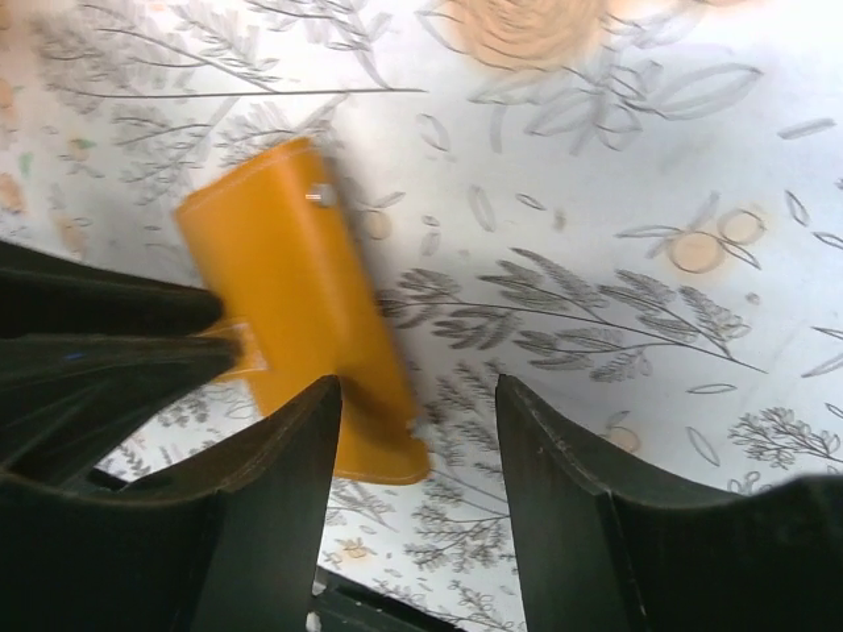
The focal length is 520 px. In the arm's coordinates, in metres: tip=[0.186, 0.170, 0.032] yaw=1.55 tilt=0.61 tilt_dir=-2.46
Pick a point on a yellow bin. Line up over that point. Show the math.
Yellow bin: pixel (265, 231)
Where the gripper would land: (447, 356)
Offset right in the picture ≈ -0.048 m
Offset up in the picture ≈ 0.041 m
Picture right, in the arm's axes = (cos(yaw), sin(yaw)) = (cos(1.55), sin(1.55)) = (0.021, 1.000)
Picture up, in the arm's axes = (-sin(yaw), cos(yaw)) = (-1.000, 0.021)
Move = offset right × picture right + offset up × picture up = -0.048 × (0.021, 1.000) + 0.041 × (-1.000, 0.021) = (-0.042, -0.047) m
Target = tip + move = (0.186, 0.170) + (-0.042, -0.047) = (0.144, 0.123) m
Length of the move = √((-0.042)² + (-0.047)²) = 0.063 m
Lined up already (within 0.02 m)? 0.063 ≥ 0.02, so no
